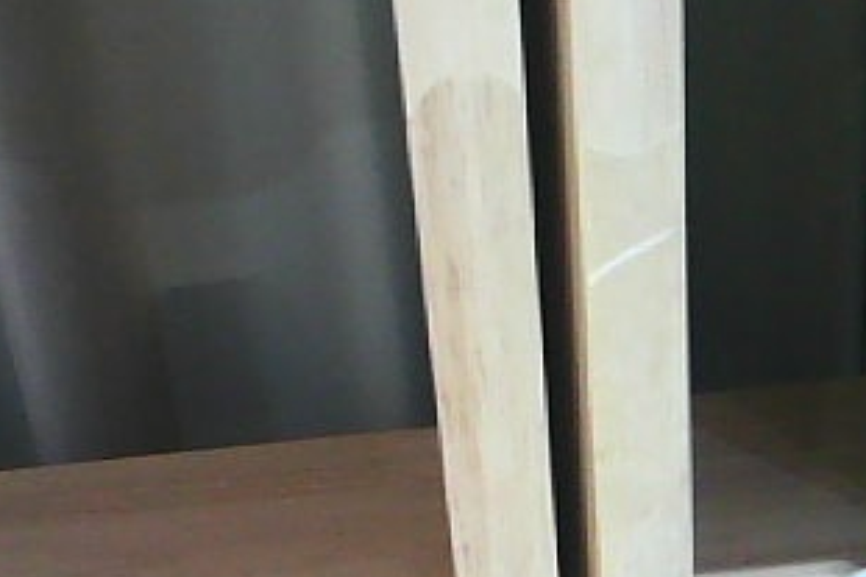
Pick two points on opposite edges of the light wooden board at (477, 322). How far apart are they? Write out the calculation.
True size ≈ 1.8 cm
Edge pixels: (429, 327), (540, 317)
Size in pixels = √((540 - 429)² + (327 - 317)²) = 111 px
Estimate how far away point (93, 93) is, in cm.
58.9
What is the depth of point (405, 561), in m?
0.471
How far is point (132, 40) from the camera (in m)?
0.582
